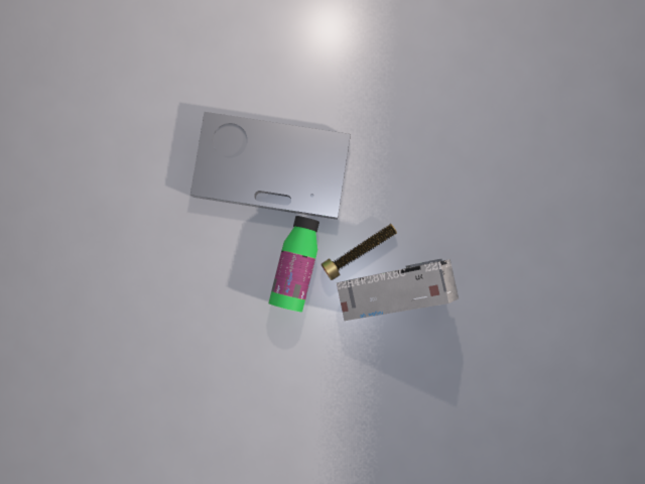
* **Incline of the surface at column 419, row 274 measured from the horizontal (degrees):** 28
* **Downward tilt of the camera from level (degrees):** 86
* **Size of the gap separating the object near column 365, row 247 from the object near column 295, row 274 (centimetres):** 0.9
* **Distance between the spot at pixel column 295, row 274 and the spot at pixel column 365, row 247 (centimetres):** 9.3
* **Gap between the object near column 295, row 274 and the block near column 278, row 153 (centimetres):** 0.5
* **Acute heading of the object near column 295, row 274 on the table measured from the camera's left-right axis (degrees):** 76
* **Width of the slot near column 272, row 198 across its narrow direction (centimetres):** 1.3
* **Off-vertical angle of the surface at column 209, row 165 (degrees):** 90
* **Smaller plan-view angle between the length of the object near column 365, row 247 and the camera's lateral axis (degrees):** 33
